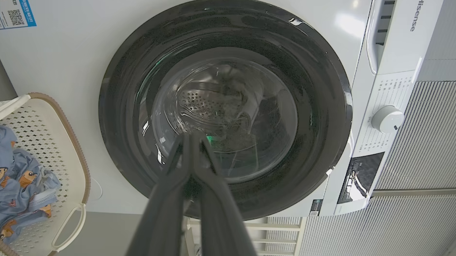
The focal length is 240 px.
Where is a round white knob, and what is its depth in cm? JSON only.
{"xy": [387, 119], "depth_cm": 43.2}
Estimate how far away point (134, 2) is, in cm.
37.0
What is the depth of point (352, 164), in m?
0.505
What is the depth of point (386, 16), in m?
0.358
